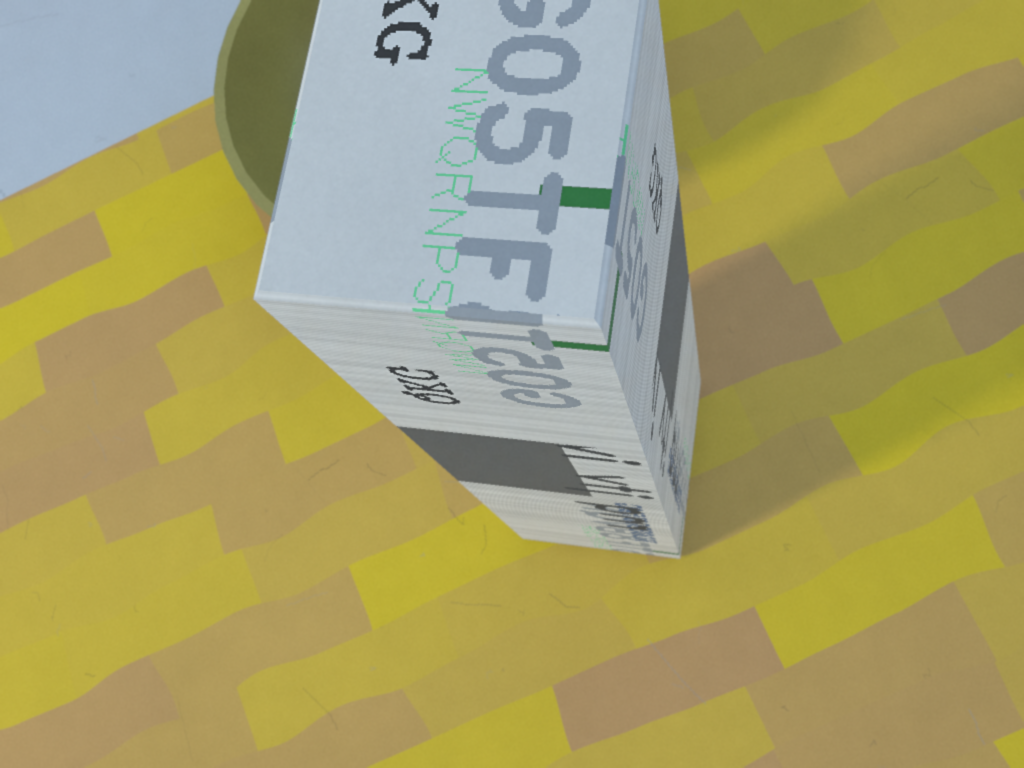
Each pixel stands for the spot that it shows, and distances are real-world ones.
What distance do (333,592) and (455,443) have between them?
0.122 m

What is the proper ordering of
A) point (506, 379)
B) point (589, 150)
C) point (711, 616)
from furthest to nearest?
point (711, 616), point (506, 379), point (589, 150)

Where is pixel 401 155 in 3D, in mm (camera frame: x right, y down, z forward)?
(-13, -26, 131)

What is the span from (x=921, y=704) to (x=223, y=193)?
23.2cm

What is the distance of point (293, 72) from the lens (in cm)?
32.7

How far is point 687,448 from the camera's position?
272 mm

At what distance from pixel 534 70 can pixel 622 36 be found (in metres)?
0.011

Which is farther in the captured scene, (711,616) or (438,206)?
(711,616)

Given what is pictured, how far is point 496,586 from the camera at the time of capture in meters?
0.292

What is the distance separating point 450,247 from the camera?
12.7 centimetres

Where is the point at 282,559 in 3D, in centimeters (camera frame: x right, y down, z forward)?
(-6.0, 4.6, 30.4)

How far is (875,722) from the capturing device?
0.267m

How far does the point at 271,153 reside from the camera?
315 millimetres

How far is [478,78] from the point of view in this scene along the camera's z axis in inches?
5.21

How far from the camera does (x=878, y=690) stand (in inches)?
10.57

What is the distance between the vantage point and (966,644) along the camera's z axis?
268 millimetres

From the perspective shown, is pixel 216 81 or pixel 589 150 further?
pixel 216 81

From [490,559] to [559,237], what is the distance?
0.590ft

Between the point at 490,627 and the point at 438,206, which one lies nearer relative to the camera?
the point at 438,206

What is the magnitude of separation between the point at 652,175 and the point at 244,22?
0.641ft

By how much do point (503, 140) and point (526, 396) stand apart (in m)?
0.038

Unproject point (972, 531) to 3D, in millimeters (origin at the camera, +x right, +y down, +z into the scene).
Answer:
(109, 35, 275)

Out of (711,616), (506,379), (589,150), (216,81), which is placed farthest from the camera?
(216,81)
